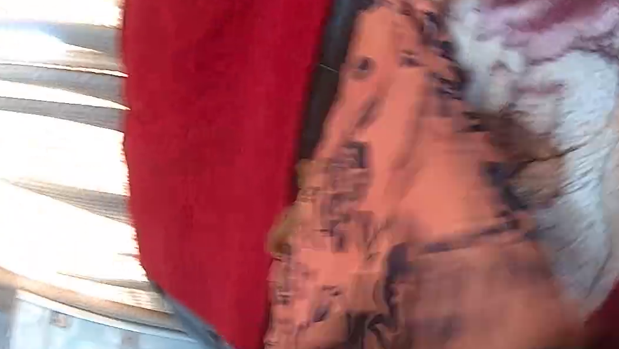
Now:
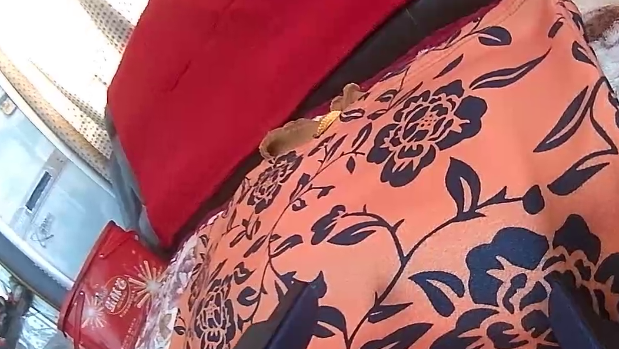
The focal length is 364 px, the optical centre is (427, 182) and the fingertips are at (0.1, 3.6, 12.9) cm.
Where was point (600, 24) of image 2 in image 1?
out of view
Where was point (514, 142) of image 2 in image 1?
[392, 178]
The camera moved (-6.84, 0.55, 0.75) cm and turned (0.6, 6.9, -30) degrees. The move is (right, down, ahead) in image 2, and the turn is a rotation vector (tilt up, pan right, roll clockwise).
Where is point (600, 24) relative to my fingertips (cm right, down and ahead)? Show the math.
Match in image 1: out of view, so can't triangulate
Estimated depth ~ 20.5 cm
Right of the camera ~ 11.5 cm
Down from the camera ~ -10.4 cm
From the fingertips = (right, down, depth) - fingertips = (11.5, -10.4, 20.5) - (0.1, 3.6, 12.9) = (11.4, -14.0, 7.6) cm
Would the fingertips close on that exact spot? no
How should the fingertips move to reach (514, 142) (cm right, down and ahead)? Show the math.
Match in image 1: (392, 178)
Lens distortion: small
Corrected for the turn = (392, 178) rotated by (-0.6, -6.9, 30) degrees = (355, 153)
Parallax in x = 355 - 514 = -159 px
Pixels from centre = 355 - 427 = -72 px
Depth = (focal length * move right - pixels from centre * move ahead) / parallax = (364 * (-6.84) - (-72) * 0.75) / (-159) = (-2489.76 - (-54)) / (-159) = -2435.76 / (-159) = 15.3 cm
Right of the camera = (x - centre x) * depth / focal length = (514 - 427) * 15.3 / 364 = 3.7 cm
Down from the camera = (y - centre y) * depth / focal length = (142 - 182) * 15.3 / 364 = -1.7 cm
From the fingertips = (right, down, depth) - fingertips = (3.7, -1.7, 15.3) - (0.1, 3.6, 12.9) = (3.6, -5.3, 2.4) cm
Would the fingertips close on that exact spot? no
